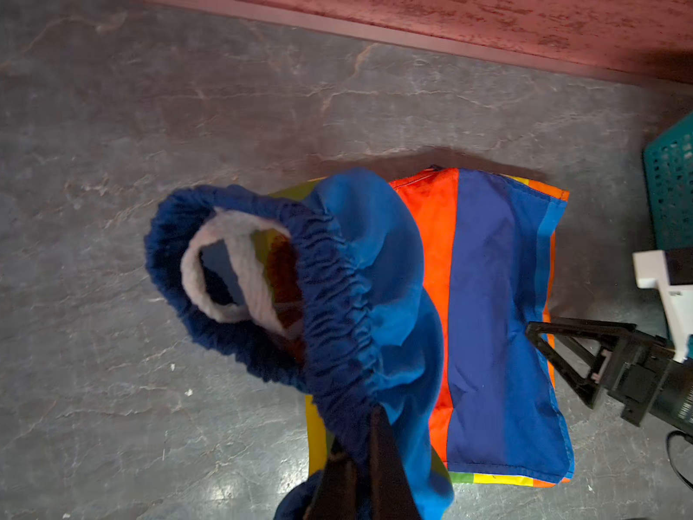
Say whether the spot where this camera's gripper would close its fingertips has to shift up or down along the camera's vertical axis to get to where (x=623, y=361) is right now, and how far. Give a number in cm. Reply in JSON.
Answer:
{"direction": "down", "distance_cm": 2.5}

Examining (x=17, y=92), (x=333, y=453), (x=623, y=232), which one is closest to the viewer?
(x=333, y=453)

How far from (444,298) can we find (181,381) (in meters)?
0.29

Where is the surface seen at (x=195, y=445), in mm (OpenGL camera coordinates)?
(-148, -172, -299)

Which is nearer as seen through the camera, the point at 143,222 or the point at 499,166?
the point at 143,222

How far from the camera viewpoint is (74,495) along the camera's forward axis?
0.928 ft

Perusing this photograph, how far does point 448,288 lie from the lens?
338 millimetres

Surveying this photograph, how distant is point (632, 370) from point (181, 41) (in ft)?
1.76

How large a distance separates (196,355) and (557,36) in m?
0.59

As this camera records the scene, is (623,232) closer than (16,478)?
No

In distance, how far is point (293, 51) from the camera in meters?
0.35

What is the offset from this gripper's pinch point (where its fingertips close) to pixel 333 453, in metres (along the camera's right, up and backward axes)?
(-0.007, 0.004, 0.019)

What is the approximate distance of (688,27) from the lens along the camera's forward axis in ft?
1.18

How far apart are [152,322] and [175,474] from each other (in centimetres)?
14.0

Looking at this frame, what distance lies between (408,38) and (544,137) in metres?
0.22

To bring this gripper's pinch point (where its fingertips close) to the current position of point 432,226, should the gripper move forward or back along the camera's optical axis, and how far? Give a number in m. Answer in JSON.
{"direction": "forward", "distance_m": 0.240}

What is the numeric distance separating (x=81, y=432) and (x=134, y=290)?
0.13 metres

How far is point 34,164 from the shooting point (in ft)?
1.00

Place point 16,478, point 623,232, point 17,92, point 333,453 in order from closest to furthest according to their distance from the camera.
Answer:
point 333,453 → point 16,478 → point 17,92 → point 623,232

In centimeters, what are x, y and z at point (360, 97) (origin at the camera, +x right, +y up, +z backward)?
(1.8, 18.7, -35.7)

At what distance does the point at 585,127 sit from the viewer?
398 millimetres

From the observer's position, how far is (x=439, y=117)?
1.209 ft

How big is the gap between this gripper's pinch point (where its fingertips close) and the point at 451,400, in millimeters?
280

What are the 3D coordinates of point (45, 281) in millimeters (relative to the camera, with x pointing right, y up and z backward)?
(-288, -19, -296)

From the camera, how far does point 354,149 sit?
35.0 cm

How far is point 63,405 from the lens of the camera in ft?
0.95

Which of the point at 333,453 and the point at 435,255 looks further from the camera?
the point at 435,255
